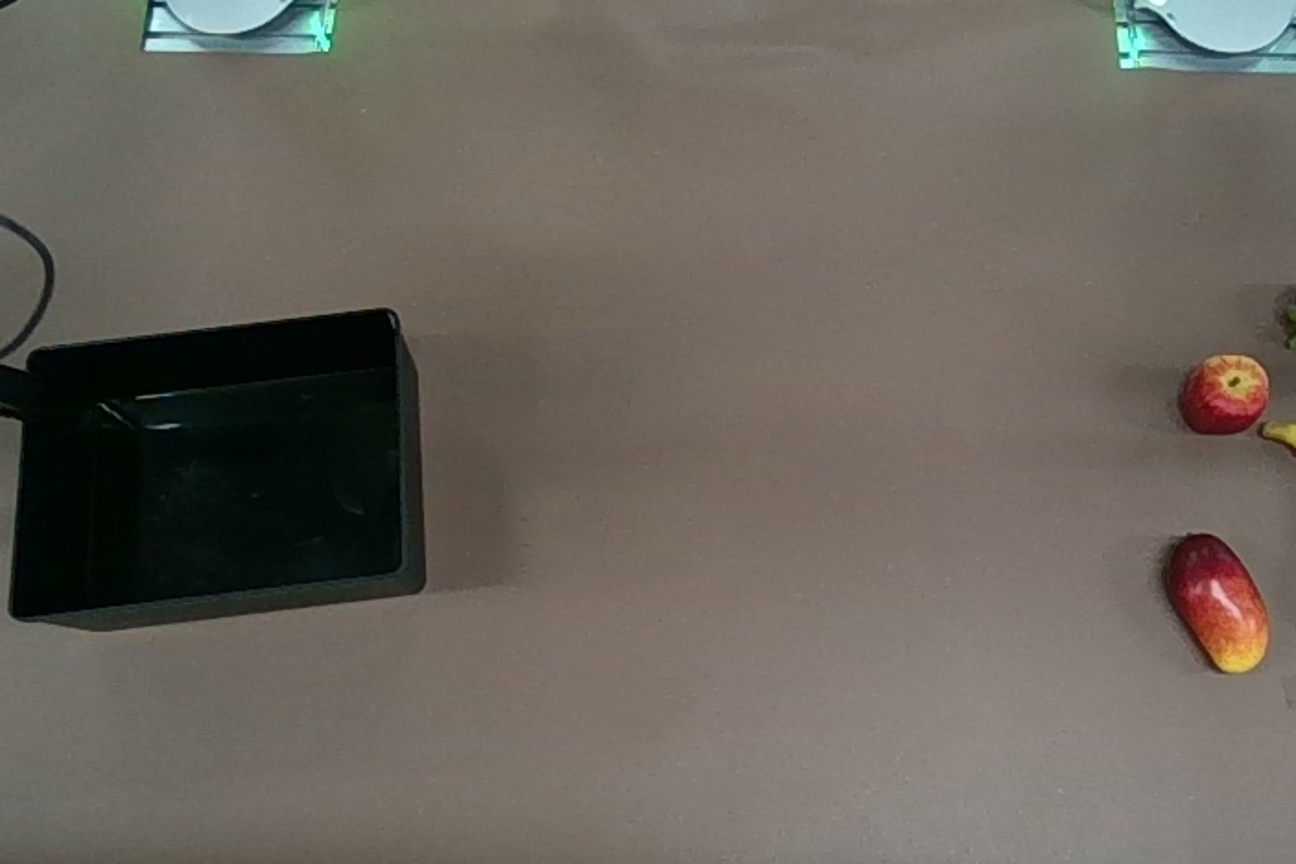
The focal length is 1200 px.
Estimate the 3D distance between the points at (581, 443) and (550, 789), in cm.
31.3
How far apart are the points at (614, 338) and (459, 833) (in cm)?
47.0
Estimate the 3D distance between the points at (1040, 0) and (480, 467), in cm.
76.7
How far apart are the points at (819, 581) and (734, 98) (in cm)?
50.5
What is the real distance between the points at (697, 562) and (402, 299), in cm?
39.1
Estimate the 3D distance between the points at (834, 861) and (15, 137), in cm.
107.2
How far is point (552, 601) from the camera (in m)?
1.07
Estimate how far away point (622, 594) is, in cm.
107.2
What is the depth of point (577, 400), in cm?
113.6
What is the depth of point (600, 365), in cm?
114.4
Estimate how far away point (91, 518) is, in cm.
108.7
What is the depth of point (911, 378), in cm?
114.0
